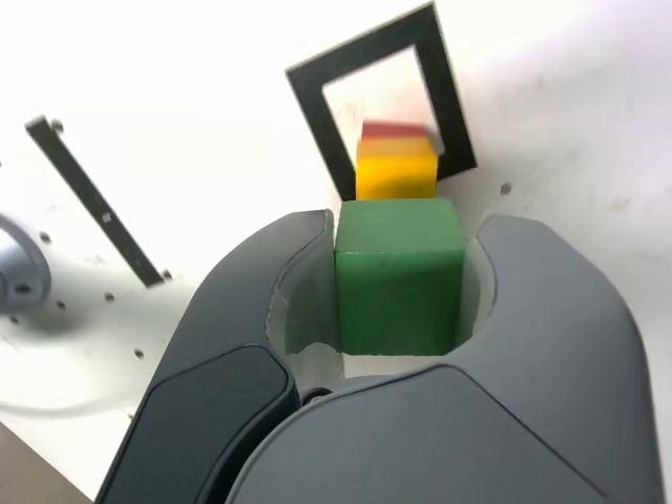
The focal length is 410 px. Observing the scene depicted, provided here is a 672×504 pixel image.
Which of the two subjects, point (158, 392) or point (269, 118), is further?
point (269, 118)

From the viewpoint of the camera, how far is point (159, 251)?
1.099ft

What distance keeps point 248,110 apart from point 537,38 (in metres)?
0.18

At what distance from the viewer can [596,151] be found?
0.27 m

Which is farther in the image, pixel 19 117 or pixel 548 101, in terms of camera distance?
pixel 19 117

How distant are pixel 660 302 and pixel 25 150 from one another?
50.3 cm

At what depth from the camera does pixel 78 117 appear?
0.28 m

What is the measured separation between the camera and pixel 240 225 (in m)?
0.32

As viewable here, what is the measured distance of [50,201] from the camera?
0.32 metres

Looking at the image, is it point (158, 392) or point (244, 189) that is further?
point (244, 189)

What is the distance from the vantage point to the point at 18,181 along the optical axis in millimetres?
313

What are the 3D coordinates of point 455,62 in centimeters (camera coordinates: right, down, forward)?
(7.5, -11.7, 25.0)

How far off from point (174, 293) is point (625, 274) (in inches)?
14.41

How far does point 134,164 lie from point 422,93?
209mm

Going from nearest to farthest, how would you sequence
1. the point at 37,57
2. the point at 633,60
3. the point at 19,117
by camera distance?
the point at 633,60
the point at 37,57
the point at 19,117

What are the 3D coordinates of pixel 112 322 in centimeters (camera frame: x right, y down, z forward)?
(-20.4, 6.5, 37.8)

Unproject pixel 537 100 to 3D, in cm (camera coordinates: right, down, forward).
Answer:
(12.9, -9.6, 25.7)

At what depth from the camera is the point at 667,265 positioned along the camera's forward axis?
0.31m

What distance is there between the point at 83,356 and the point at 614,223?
48.1 cm

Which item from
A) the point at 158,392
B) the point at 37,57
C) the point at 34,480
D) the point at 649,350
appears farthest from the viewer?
the point at 34,480

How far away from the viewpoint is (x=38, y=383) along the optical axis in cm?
43.0

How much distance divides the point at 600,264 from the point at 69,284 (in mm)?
440

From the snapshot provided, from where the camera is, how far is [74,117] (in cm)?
28.4
